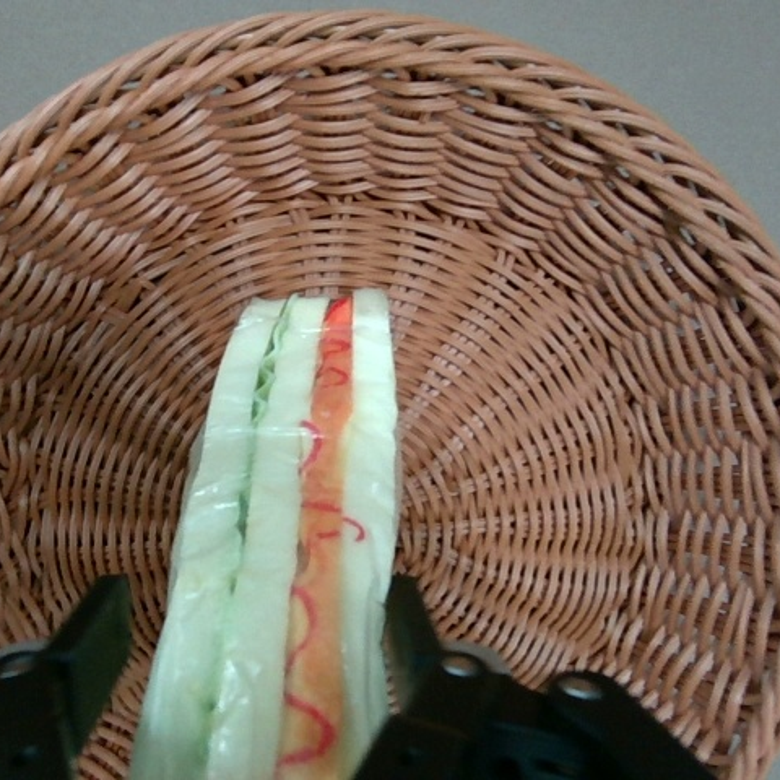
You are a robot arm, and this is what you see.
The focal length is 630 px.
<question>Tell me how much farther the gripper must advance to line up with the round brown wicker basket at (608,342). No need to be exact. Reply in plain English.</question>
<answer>Close to 6 centimetres.</answer>
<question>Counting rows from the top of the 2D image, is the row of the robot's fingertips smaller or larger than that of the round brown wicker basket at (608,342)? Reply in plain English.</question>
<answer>The row number is larger for the robot's fingertips.</answer>
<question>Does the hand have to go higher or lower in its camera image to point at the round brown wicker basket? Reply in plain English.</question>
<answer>Camera frame says up.</answer>
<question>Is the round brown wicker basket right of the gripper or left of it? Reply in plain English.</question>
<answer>Right for the round brown wicker basket.</answer>
